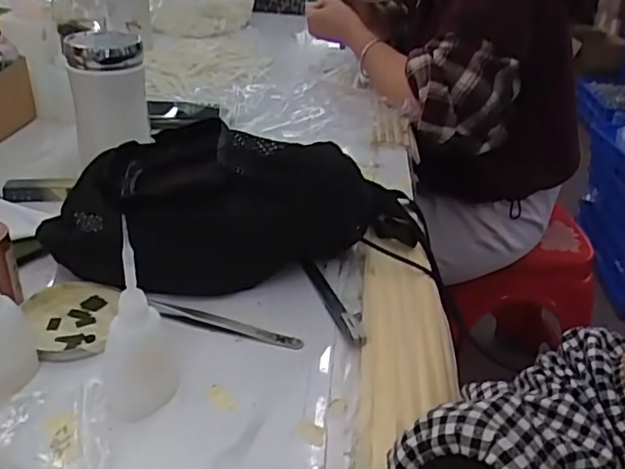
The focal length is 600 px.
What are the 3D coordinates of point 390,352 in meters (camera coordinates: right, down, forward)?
(0.054, 0.083, 0.420)

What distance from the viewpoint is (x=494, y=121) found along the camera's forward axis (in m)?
0.874

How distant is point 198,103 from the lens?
74.0cm

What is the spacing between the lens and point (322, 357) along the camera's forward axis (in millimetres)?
418

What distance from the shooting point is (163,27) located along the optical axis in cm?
121.2

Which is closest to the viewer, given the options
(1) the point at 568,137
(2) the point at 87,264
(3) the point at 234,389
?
(3) the point at 234,389

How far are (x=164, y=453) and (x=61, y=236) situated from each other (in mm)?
195

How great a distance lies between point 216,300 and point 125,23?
2.745 feet

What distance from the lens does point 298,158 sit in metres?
0.460

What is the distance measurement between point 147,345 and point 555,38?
81.0 cm

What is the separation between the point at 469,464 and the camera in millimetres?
276

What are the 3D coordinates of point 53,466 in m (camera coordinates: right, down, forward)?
(-0.143, 0.128, 0.330)

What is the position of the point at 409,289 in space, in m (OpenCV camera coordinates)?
(0.080, 0.045, 0.491)

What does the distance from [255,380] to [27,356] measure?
0.148 m

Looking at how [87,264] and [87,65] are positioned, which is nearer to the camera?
[87,264]

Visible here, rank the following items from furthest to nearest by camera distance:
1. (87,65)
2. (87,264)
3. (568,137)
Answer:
1. (568,137)
2. (87,65)
3. (87,264)

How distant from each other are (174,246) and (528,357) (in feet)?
4.683

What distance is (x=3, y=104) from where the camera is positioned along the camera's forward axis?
0.717 m

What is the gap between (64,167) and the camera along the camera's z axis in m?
0.749

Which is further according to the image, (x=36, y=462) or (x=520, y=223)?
(x=520, y=223)

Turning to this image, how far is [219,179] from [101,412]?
166 mm

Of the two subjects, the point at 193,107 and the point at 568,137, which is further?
the point at 568,137

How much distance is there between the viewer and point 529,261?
1157 mm
